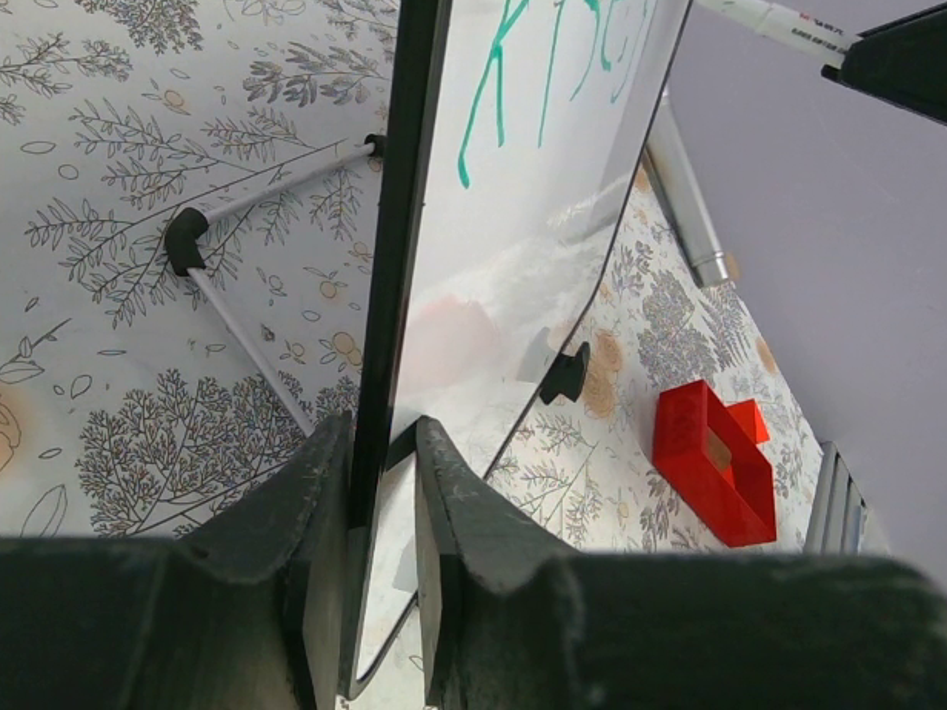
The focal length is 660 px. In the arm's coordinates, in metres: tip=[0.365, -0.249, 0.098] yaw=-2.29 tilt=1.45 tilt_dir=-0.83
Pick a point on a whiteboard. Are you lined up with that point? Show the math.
Whiteboard: pixel (560, 46)
Going straight down, the gripper lands at: (379, 432)
Gap right in the picture ≈ -0.003 m
Gap up in the picture ≈ 0.068 m
Picture right, in the arm's axes = (cos(yaw), sin(yaw)) = (cos(-2.29), sin(-2.29)) = (-0.659, -0.752)
Picture up, in the arm's axes = (-sin(yaw), cos(yaw)) = (0.752, -0.659)
Move = gap right × picture right + gap up × picture up = -0.003 × (-0.659, -0.752) + 0.068 × (0.752, -0.659) = (0.053, -0.043) m
New position = tip + move = (0.365, -0.249) + (0.053, -0.043) = (0.418, -0.292) m
Length of the move = √(0.053² + (-0.043)²) = 0.068 m
Lined up (within 0.02 m)? 0.068 ≥ 0.02, so no
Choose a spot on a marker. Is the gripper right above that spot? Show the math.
Marker: pixel (786, 26)
Going straight down, the gripper lands at: (379, 432)
Gap right in the picture ≈ 0.098 m
Gap up in the picture ≈ 0.143 m
Picture right, in the arm's axes = (cos(yaw), sin(yaw)) = (cos(-2.29), sin(-2.29)) = (-0.659, -0.752)
Picture up, in the arm's axes = (-sin(yaw), cos(yaw)) = (0.752, -0.659)
Move = gap right × picture right + gap up × picture up = 0.098 × (-0.659, -0.752) + 0.143 × (0.752, -0.659) = (0.043, -0.168) m
New position = tip + move = (0.365, -0.249) + (0.043, -0.168) = (0.408, -0.417) m
Length of the move = √(0.043² + (-0.168)²) = 0.173 m
Lined up (within 0.02 m)? 0.173 ≥ 0.02, so no
